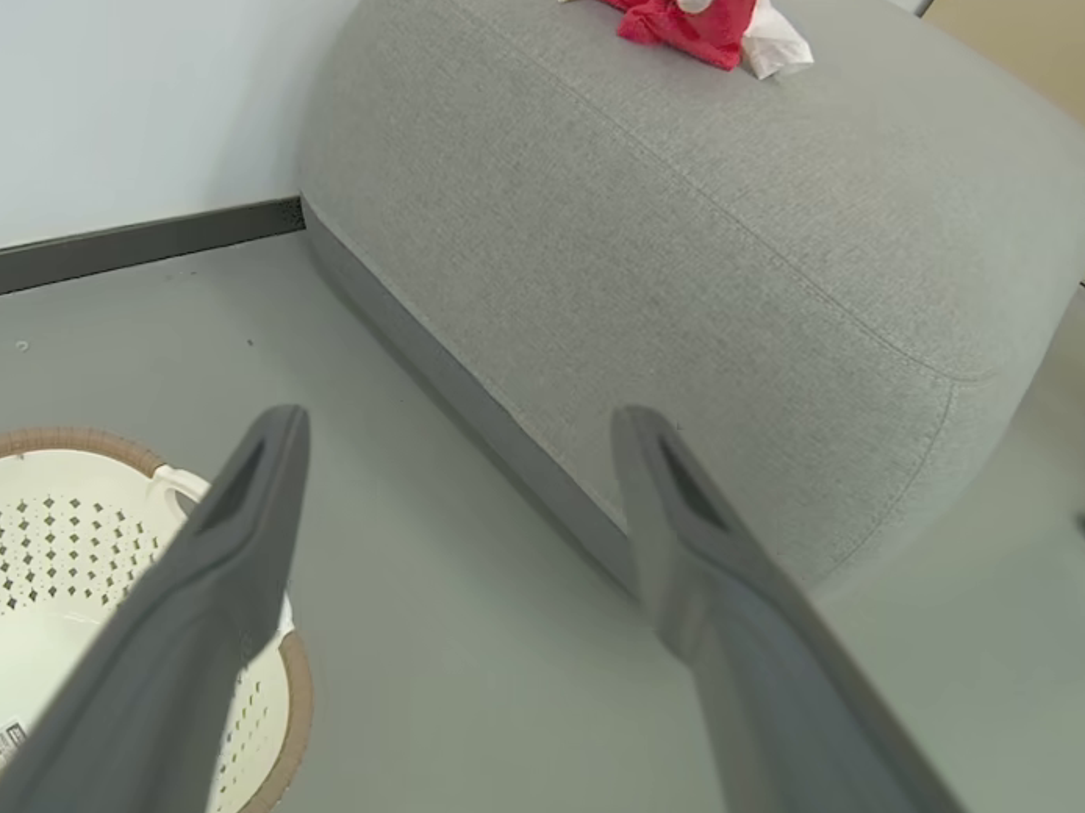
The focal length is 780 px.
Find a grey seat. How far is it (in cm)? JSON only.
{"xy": [626, 227], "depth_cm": 47.6}
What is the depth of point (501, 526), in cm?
63.9
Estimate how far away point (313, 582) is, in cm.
54.5
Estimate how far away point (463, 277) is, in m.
0.57
